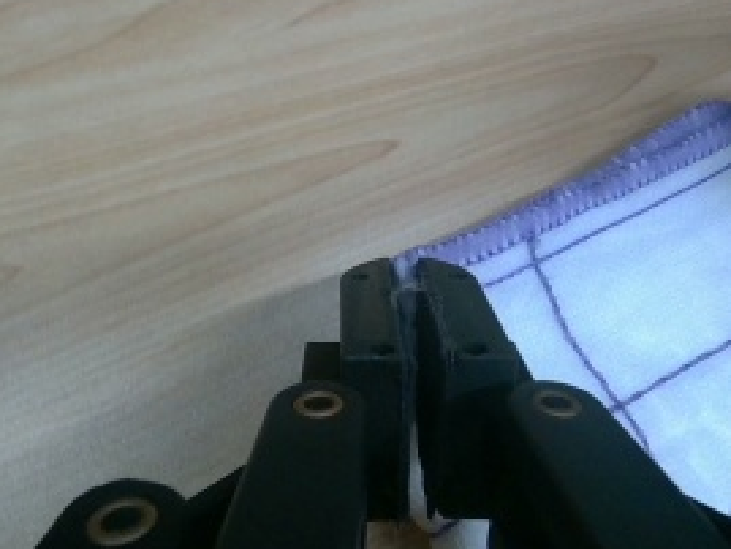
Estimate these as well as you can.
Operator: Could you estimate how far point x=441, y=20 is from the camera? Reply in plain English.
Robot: Point x=441, y=20 lies at roughly 17.9cm from the camera.
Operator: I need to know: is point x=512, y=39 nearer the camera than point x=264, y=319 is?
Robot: No.
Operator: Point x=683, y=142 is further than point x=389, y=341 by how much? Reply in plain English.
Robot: The camera's distance to point x=683, y=142 is greater than its distance to point x=389, y=341 by 6.9cm.
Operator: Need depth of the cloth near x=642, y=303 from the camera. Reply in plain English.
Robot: Along the camera's viewing axis, the cloth near x=642, y=303 is 12.9cm out.
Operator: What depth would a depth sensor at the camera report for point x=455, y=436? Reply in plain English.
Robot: The distance between the camera and point x=455, y=436 comes out to 7.7cm.
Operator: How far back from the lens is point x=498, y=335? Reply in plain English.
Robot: The estimated depth of point x=498, y=335 from the camera is 8.0cm.
